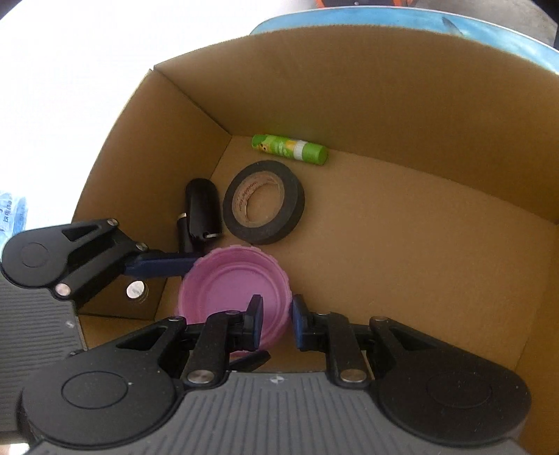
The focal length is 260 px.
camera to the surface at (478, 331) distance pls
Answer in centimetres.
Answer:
It's about 11.7 centimetres away.
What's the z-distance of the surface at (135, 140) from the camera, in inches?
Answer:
Roughly 6.6 inches from the viewpoint.
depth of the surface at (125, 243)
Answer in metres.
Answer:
I'd estimate 0.136 metres.
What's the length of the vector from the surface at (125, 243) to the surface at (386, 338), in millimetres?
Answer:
It comes to 142 millimetres.
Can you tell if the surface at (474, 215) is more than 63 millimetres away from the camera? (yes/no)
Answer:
yes
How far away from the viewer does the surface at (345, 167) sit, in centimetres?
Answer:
It's about 18.1 centimetres away.
